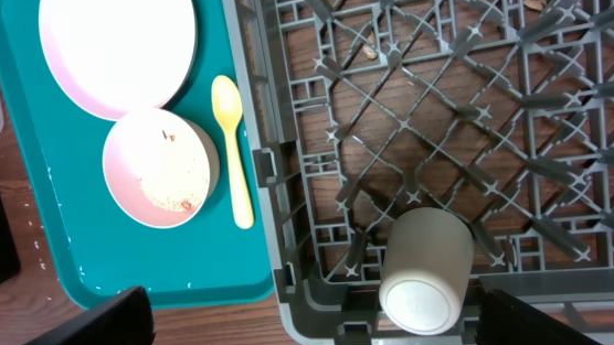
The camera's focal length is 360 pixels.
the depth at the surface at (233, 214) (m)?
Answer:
Roughly 0.393 meters from the viewpoint.
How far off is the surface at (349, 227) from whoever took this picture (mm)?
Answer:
About 348 millimeters from the camera.
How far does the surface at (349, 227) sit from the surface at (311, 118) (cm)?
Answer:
They're about 11.2 centimeters apart.
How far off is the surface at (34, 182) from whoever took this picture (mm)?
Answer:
It's 439 millimeters away.
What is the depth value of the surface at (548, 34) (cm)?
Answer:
Looks like 26.1 centimeters.
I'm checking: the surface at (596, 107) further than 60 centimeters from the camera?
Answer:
No
